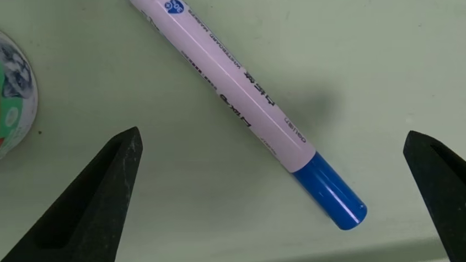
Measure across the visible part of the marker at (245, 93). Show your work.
Actual span ~ 1.5 cm
Edges: (230, 107), (257, 83)
Span in pixels = sqrt((257 - 230)**2 + (107 - 83)**2) = 36 px
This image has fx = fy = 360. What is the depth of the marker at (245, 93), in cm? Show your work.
Depth = focal length * actual span / span in pixels = 360 * 1.5 / 36 = 15.0 cm
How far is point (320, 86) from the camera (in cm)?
16.4
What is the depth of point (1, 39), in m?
0.142
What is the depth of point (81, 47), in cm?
15.5
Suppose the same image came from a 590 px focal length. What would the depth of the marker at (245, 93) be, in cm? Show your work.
Depth = focal length * actual span / span in pixels = 590 * 1.5 / 36 = 24.6 cm
